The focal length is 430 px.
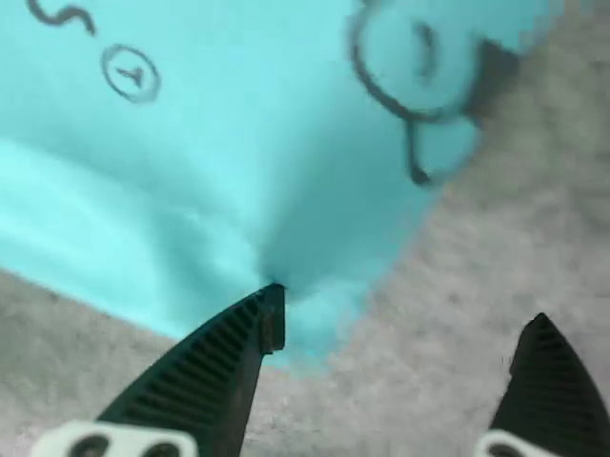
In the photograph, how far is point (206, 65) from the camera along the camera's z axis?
0.380 feet

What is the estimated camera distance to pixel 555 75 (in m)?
0.116

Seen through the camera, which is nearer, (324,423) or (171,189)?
(171,189)

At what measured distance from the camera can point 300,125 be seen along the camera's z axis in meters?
0.125

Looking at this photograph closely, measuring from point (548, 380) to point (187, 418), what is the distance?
0.243ft

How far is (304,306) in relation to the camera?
0.546ft

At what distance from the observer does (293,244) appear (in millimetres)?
149

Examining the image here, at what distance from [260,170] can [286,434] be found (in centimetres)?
15.1

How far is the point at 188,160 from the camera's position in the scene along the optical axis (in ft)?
0.431

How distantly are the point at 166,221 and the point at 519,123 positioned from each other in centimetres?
11.3

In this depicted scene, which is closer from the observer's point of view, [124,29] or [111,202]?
[124,29]

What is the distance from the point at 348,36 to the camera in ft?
0.364

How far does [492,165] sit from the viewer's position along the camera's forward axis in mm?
131

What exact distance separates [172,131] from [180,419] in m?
0.079

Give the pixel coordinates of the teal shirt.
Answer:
(239, 144)

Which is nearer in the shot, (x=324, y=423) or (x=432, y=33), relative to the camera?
(x=432, y=33)

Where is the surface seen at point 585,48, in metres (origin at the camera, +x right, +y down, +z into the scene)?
(0.073, -0.045, 0.110)

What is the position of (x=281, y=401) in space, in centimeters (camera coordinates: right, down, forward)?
(-0.9, 8.3, 20.4)
